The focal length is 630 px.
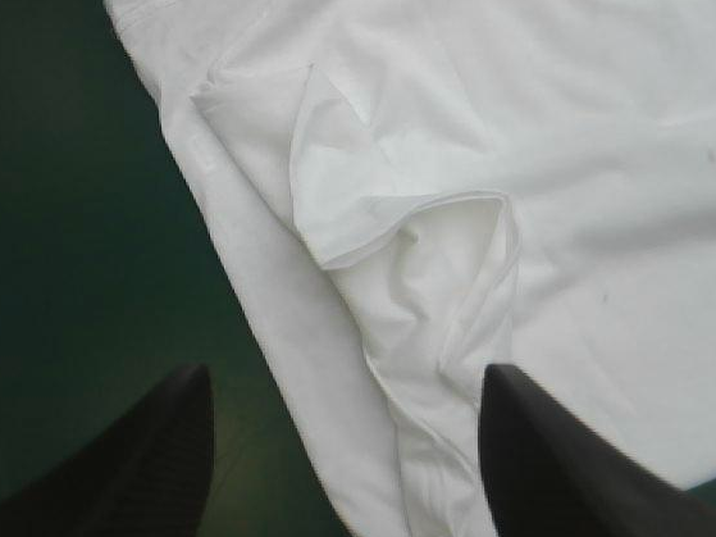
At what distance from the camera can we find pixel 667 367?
0.289 meters

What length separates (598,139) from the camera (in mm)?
293

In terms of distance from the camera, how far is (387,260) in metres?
0.284

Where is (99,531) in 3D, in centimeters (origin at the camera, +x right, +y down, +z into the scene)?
(-2.8, 2.8, 7.0)

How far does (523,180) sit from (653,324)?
86 mm

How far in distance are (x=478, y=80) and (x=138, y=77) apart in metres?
0.172

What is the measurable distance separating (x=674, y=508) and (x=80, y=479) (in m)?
0.070

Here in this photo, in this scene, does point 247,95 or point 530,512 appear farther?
point 247,95

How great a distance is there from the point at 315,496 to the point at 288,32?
22.7 centimetres

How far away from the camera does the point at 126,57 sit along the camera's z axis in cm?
32.4

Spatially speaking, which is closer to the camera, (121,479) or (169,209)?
(121,479)

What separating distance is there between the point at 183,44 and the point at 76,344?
0.163 m

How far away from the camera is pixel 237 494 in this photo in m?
0.313

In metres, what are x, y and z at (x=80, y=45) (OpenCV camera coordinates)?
(-0.145, -0.117, 0.326)

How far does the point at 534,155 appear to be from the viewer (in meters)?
0.296

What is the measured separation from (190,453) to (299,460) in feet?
0.702

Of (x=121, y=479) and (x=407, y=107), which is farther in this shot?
(x=407, y=107)

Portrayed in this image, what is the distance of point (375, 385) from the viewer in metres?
0.302

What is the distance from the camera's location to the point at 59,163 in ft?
1.072

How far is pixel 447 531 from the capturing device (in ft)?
0.921

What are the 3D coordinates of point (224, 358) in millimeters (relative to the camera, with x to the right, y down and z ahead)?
(-66, 44, 314)
